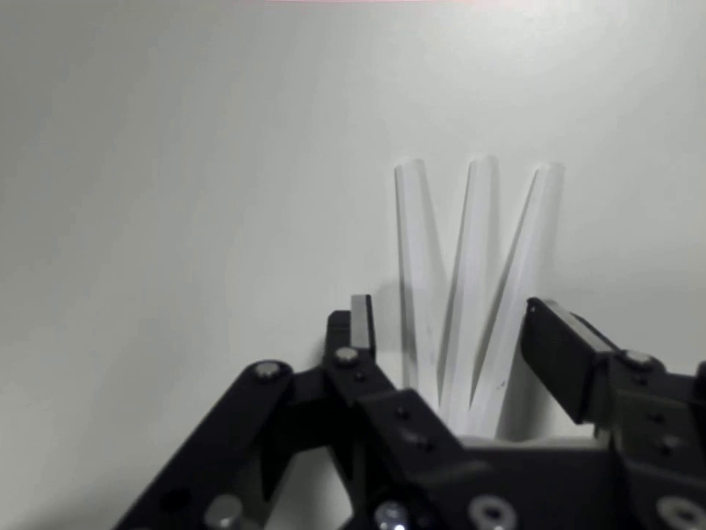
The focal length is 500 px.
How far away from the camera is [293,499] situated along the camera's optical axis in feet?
0.55

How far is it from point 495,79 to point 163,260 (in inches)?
5.14

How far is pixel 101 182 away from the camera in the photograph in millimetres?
177

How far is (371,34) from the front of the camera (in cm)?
17.6

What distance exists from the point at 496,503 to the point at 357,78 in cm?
14.5

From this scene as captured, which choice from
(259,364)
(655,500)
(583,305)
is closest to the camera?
(655,500)

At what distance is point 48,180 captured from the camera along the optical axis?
178 mm

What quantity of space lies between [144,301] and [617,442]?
0.483ft

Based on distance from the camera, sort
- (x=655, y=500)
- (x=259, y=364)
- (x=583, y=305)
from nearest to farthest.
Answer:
(x=655, y=500) < (x=259, y=364) < (x=583, y=305)

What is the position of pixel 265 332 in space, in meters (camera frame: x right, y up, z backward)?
(-0.030, -0.023, -0.171)

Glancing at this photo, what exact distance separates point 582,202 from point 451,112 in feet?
0.18

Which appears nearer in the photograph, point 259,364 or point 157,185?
point 259,364

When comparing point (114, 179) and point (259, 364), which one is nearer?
point (259, 364)

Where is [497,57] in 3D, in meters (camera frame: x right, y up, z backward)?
(0.050, 0.072, -0.174)

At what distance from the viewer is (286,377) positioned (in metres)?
0.11

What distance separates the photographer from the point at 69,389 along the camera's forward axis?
173 mm

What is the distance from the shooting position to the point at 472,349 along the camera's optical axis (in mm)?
168

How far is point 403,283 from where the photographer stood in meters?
0.17

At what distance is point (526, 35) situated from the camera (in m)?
0.17

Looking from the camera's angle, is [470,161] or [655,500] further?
[470,161]

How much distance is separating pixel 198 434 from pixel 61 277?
112 mm

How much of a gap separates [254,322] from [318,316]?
2.2 cm

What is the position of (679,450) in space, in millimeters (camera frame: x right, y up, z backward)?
(53, -30, -82)
